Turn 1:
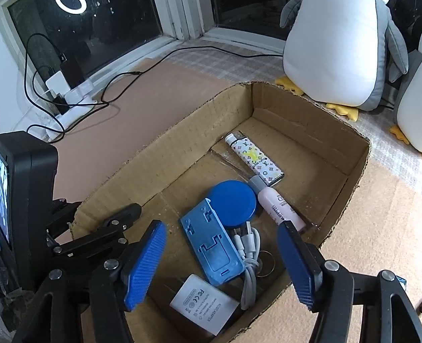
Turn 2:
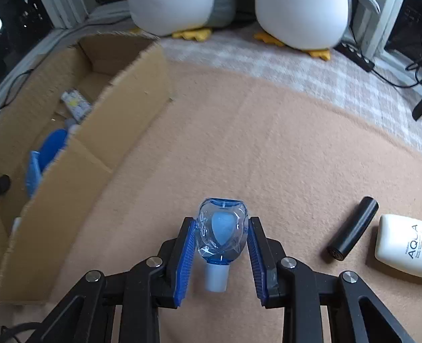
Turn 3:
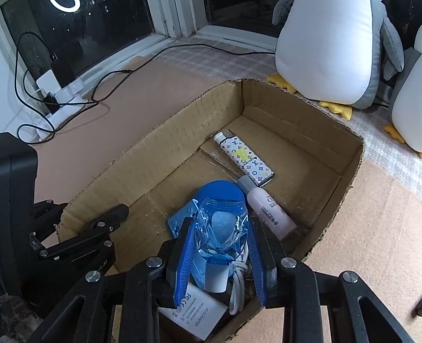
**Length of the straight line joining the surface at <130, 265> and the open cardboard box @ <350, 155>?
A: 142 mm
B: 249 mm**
B: 249 mm

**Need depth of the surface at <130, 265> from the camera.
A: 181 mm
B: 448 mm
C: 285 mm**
A: 181 mm

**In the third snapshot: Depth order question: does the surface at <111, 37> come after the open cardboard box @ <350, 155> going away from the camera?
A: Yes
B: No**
A: Yes

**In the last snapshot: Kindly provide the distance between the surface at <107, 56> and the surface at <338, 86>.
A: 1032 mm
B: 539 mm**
B: 539 mm

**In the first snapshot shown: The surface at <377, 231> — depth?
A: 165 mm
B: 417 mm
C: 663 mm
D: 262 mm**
A: 165 mm

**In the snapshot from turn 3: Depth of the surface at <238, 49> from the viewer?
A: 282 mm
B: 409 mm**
B: 409 mm

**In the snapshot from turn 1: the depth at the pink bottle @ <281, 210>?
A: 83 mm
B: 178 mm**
B: 178 mm

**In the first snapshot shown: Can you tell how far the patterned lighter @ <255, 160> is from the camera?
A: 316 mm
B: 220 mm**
B: 220 mm

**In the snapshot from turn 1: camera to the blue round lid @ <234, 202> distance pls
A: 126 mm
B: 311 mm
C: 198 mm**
C: 198 mm

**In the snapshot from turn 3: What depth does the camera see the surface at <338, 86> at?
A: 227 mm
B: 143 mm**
A: 227 mm

